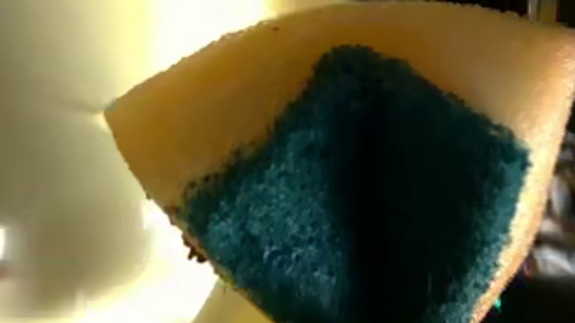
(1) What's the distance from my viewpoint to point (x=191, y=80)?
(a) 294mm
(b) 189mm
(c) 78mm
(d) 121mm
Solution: c
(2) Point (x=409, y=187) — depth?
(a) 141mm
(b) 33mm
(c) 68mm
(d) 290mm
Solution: c
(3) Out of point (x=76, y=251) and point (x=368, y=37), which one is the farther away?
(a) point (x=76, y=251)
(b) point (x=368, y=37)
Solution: a
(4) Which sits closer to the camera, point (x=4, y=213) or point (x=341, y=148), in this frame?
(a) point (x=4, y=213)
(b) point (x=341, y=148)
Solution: b
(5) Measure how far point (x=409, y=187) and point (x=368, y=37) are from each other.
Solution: 19mm
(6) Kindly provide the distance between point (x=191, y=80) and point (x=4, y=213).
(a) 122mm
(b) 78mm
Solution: b
